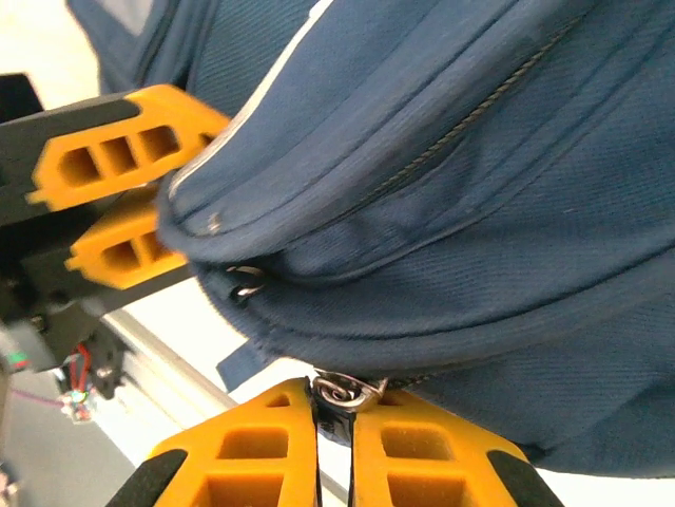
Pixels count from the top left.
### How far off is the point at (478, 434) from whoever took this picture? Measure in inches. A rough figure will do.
3 in.

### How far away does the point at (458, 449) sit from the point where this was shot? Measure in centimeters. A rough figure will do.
6 cm.

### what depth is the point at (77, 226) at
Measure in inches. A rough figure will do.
5 in.

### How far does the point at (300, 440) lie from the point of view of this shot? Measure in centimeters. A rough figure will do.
7 cm.

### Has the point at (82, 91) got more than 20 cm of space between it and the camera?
Yes.

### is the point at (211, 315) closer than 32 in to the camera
Yes.

